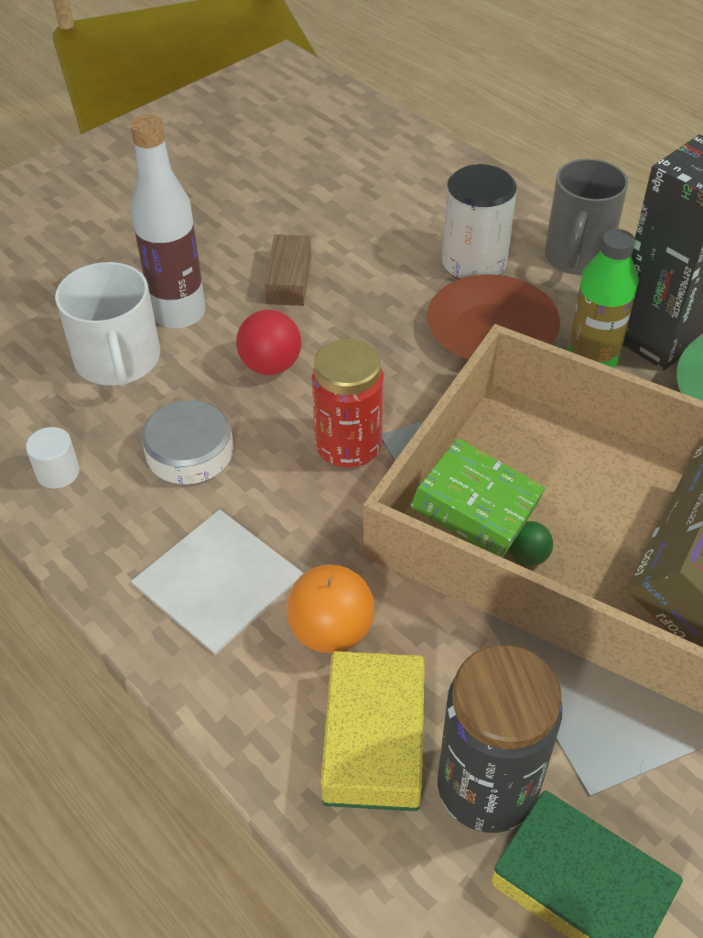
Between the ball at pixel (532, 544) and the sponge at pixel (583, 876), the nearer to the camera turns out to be the sponge.
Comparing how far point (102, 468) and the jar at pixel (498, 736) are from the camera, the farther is point (102, 468).
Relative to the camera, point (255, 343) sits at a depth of 108 centimetres.
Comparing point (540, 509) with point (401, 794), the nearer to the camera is point (401, 794).
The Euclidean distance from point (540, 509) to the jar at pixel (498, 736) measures 34 centimetres.
